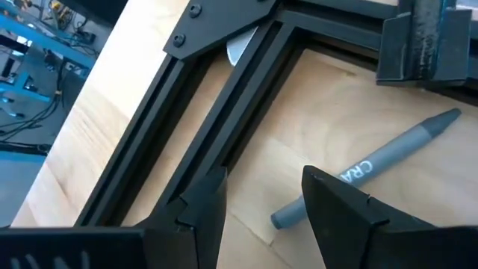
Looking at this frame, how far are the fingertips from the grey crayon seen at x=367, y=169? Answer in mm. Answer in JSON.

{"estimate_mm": 45}

